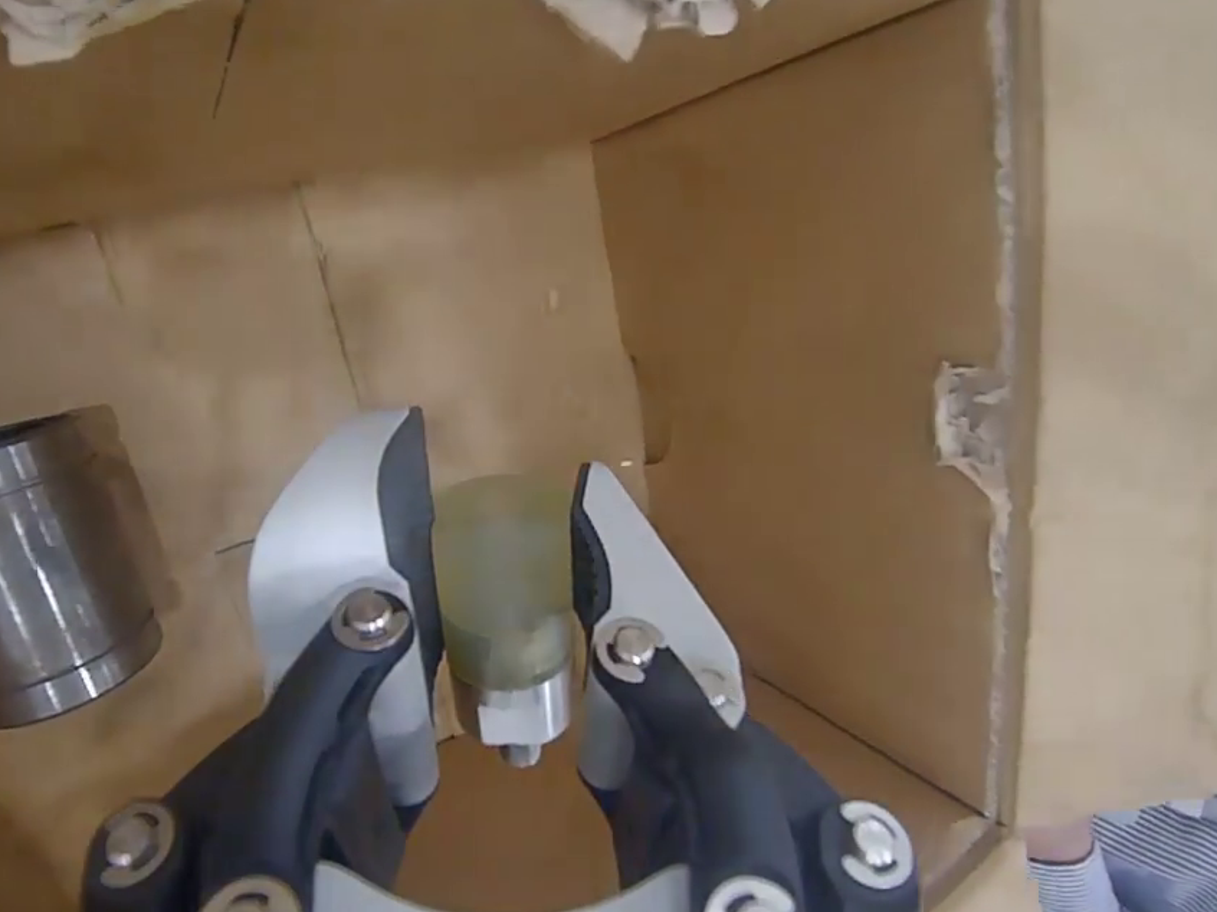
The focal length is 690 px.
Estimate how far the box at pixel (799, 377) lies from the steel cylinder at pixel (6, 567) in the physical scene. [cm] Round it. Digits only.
22

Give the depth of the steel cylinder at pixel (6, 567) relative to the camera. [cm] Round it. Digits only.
16

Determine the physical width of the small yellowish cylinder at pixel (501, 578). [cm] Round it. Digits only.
2

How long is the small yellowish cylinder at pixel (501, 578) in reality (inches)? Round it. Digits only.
2

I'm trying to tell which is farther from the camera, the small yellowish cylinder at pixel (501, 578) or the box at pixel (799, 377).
box

